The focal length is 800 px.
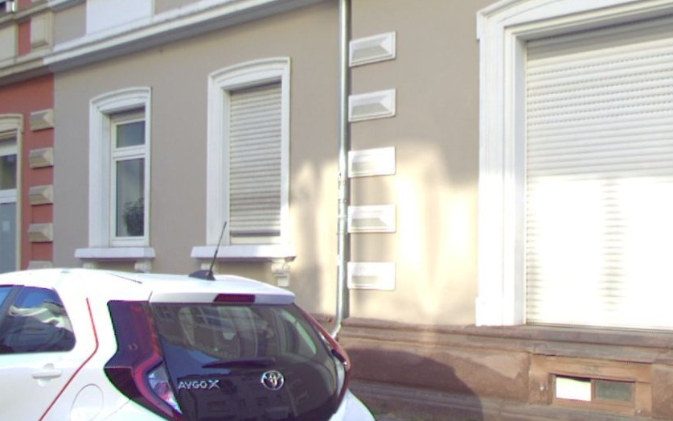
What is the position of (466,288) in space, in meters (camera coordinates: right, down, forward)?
(1.14, 0.66, 6.98)

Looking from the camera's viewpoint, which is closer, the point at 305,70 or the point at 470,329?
the point at 470,329

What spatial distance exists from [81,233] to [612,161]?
24.2 ft

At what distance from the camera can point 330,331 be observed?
4247mm

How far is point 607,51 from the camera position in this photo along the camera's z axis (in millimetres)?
6569

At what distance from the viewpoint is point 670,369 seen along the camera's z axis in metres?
5.73

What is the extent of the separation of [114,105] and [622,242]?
23.0 ft

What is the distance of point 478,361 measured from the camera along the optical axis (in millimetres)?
6745

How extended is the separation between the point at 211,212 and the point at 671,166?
16.9 ft

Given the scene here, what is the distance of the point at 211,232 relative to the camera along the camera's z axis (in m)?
9.38

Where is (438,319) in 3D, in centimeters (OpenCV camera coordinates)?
(91, 95, 710)

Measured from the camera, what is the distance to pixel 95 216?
10.9 meters

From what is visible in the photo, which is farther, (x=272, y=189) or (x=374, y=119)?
(x=272, y=189)

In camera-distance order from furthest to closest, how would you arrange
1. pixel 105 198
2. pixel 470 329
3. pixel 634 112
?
pixel 105 198 > pixel 470 329 > pixel 634 112

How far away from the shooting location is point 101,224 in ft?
35.8

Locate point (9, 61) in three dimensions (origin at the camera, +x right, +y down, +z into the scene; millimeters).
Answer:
(-4943, -2174, 12276)

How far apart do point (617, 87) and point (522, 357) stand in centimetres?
226

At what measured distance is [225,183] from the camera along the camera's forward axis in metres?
9.40

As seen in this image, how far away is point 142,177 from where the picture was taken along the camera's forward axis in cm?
1147

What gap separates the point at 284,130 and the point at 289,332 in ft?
16.4

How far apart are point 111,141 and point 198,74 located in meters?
2.12

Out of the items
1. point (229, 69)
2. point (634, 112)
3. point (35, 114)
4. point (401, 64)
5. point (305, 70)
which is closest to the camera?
point (634, 112)

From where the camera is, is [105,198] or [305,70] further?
[105,198]
